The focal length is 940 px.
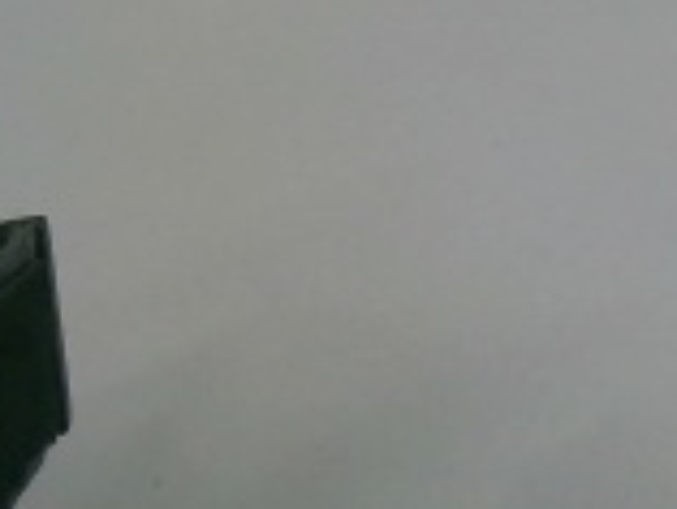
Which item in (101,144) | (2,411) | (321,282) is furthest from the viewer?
(101,144)

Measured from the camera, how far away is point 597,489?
0.165 metres

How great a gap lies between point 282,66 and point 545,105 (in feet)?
0.225

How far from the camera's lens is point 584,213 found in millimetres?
212

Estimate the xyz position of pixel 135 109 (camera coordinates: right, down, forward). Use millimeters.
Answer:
(-47, -35, 226)

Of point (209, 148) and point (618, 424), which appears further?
point (209, 148)

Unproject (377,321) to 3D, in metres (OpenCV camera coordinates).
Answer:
(0.008, 0.013, 0.188)

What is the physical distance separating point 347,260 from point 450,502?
57 millimetres

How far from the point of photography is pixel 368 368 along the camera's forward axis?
0.180 meters

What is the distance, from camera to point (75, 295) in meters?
0.189

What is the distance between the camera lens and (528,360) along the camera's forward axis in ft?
0.602

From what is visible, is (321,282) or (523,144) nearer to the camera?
(321,282)

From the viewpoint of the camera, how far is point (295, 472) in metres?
0.166

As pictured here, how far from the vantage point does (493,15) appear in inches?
10.37

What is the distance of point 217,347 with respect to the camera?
18.2 centimetres

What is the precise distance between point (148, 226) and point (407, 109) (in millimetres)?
71

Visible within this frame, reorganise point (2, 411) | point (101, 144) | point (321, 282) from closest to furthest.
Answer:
point (2, 411) → point (321, 282) → point (101, 144)

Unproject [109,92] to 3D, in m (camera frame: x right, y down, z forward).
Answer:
(-0.054, -0.039, 0.230)

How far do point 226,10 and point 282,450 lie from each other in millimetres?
135

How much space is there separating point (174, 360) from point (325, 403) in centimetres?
2.9

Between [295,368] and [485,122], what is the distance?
0.087 m

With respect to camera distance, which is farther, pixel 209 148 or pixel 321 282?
pixel 209 148

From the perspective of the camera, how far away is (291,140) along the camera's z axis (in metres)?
0.223
